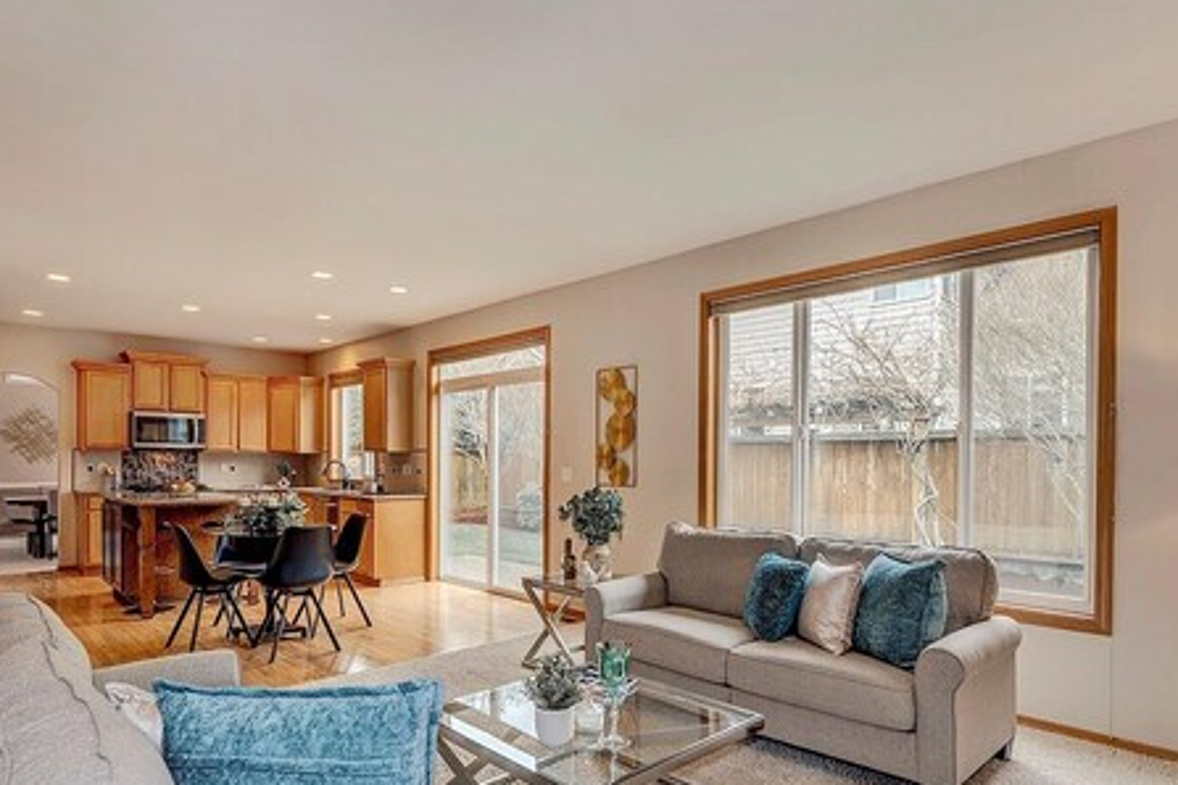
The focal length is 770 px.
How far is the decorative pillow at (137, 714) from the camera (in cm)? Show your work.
Edges: (104, 685), (162, 740)
Physical size ≈ 13.9 cm
Apparent size = sqrt((162 - 104)^2 + (740 - 685)^2) = 80 px
Distance from the camera = focal length * physical size / apparent size = 770 * 13.9 / 80 = 133.8 cm
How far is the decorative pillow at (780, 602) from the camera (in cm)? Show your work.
Edges: (784, 555), (764, 641)
Physical size ≈ 39.6 cm
Apparent size = sqrt((784 - 764)^2 + (641 - 555)^2) = 88 px
Distance from the camera = focal length * physical size / apparent size = 770 * 39.6 / 88 = 346.5 cm
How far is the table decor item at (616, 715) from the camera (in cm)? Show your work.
Edges: (621, 682), (615, 753)
Physical size ≈ 24.1 cm
Apparent size = sqrt((621 - 615)^2 + (753 - 682)^2) = 71 px
Distance from the camera = focal length * physical size / apparent size = 770 * 24.1 / 71 = 261.4 cm
